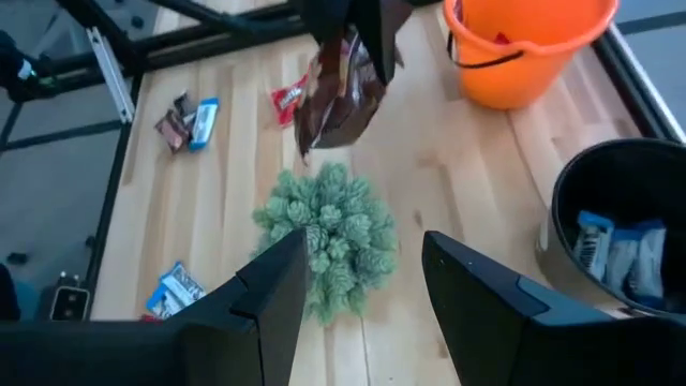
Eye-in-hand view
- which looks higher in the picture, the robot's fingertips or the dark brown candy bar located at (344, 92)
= the dark brown candy bar located at (344, 92)
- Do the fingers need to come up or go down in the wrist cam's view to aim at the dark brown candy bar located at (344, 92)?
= up
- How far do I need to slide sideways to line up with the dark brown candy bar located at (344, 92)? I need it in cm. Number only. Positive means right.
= -1.0
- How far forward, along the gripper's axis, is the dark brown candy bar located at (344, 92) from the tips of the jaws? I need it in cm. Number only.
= 1.4
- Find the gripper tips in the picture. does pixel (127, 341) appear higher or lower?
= lower
